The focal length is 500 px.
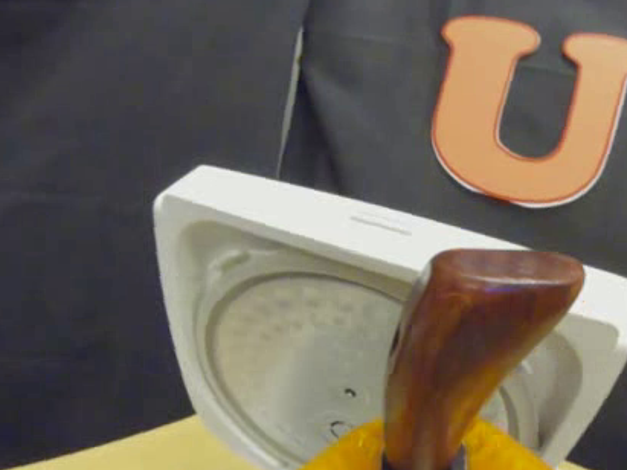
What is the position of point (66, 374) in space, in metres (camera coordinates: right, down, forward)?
(-0.520, 0.316, 0.875)

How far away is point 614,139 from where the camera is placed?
1.812 feet

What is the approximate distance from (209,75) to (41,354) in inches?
26.48

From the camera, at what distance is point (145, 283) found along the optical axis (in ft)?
2.877

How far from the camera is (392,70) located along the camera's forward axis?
73.6 centimetres

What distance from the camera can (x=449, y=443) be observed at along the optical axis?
0.332 feet

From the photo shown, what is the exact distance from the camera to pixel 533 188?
625 millimetres

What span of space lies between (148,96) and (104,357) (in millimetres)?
573

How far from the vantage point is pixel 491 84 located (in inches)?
25.35

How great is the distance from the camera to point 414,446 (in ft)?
0.335

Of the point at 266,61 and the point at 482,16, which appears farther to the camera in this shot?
the point at 266,61

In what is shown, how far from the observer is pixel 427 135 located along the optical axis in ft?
2.348

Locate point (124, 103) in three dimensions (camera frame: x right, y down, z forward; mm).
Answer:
(-347, -258, 801)

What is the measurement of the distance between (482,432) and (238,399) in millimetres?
159

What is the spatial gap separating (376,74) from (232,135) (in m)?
0.260

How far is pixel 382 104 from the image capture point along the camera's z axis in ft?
2.466

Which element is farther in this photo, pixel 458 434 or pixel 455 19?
pixel 455 19

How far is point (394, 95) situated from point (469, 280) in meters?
0.714

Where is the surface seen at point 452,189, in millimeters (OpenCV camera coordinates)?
(205, -76, 703)

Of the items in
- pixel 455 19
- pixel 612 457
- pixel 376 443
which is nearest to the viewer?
pixel 376 443

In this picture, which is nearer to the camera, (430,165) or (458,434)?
(458,434)

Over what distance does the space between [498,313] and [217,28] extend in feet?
2.630

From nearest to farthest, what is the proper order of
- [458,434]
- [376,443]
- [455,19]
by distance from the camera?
[458,434], [376,443], [455,19]
